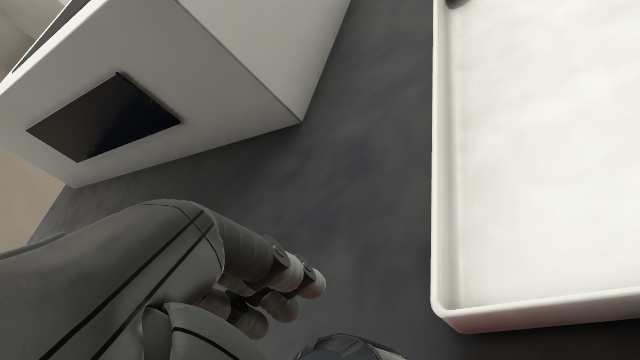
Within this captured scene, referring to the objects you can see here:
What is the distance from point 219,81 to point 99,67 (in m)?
0.133

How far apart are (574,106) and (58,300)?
0.261 meters

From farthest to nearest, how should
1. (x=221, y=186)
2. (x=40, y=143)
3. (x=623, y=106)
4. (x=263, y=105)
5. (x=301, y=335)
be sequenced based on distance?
(x=40, y=143) > (x=221, y=186) > (x=263, y=105) > (x=301, y=335) > (x=623, y=106)

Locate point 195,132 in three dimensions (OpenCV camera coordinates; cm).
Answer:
(-13.6, -5.2, 51.0)

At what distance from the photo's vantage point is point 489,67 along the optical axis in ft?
1.017

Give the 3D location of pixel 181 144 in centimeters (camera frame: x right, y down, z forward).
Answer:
(-16.1, -4.1, 54.3)

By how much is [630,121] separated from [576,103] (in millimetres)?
31

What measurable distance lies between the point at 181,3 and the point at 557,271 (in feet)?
1.013

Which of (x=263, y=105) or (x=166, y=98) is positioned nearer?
(x=263, y=105)

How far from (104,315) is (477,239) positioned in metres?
0.211

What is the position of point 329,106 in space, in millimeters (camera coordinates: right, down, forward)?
(9, -66, 422)

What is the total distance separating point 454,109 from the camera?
1.008 ft

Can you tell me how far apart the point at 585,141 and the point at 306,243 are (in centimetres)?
18.6

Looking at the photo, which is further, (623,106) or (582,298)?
(623,106)

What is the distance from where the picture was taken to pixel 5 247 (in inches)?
112.53

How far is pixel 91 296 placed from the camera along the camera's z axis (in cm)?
6.5

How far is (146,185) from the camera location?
599mm

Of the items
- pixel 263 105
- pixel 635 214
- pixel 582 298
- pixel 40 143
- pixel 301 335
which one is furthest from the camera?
pixel 40 143

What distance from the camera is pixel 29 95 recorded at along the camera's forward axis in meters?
0.552

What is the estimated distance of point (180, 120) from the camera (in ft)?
1.631

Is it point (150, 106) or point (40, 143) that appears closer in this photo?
point (150, 106)

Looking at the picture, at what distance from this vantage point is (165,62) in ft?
1.372

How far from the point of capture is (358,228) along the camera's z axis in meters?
0.310
